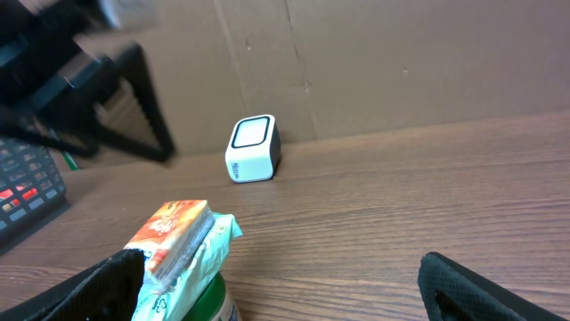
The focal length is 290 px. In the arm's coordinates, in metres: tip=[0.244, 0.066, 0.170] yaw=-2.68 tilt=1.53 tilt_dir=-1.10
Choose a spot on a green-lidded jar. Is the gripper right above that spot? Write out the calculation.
Green-lidded jar: at (215, 308)
Going straight down, the gripper lands: below the picture
Error right in the picture ≈ -0.088 m
Error up in the picture ≈ 0.083 m
Picture right, in the arm's axes = (cos(yaw), sin(yaw)) = (cos(-2.68), sin(-2.68)) = (-0.895, -0.445)
Picture up, in the arm's axes = (-sin(yaw), cos(yaw)) = (0.445, -0.895)
Move = error right × picture right + error up × picture up = -0.088 × (-0.895, -0.445) + 0.083 × (0.445, -0.895) = (0.116, -0.035) m
Goal = tip + move = (0.244, 0.066) + (0.116, -0.035) = (0.360, 0.031) m
Length of the move = √(0.116² + (-0.035)²) = 0.121 m
Lined up (within 0.02 m)? 0.121 ≥ 0.02, so no
